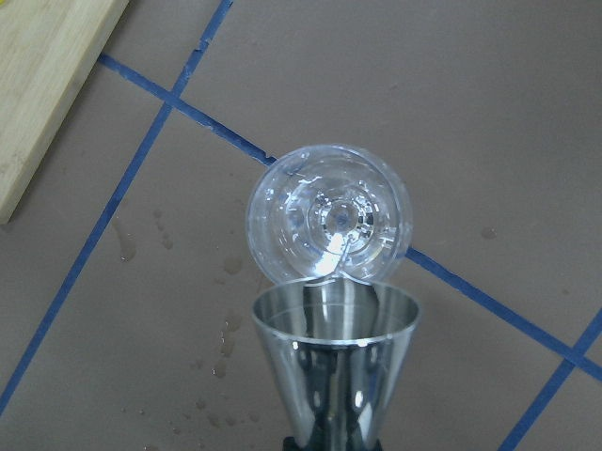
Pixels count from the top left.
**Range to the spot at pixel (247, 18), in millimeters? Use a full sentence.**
From the lens, the spot at pixel (247, 18) is about 379 millimeters away.

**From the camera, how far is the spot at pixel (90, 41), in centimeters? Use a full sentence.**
Measured from the camera, the spot at pixel (90, 41) is 38.8 centimeters away.

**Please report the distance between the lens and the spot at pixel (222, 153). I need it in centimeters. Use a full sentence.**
Seen from the camera, the spot at pixel (222, 153) lies at a depth of 38.6 centimeters.

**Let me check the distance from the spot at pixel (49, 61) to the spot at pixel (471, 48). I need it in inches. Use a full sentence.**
The real-world distance between the spot at pixel (49, 61) and the spot at pixel (471, 48) is approximately 14.5 inches.

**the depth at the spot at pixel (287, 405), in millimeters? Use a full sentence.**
The spot at pixel (287, 405) appears at a camera distance of 216 millimeters.

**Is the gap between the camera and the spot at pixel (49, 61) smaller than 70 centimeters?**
Yes.

